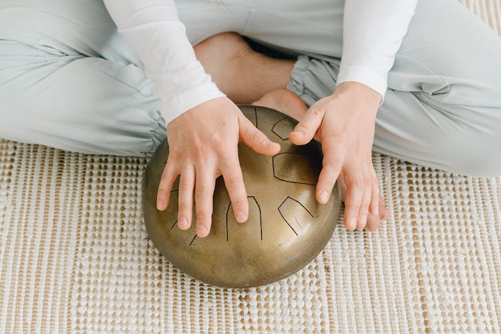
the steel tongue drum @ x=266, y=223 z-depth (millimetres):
942
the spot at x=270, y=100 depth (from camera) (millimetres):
1161
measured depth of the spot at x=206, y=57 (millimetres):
1195
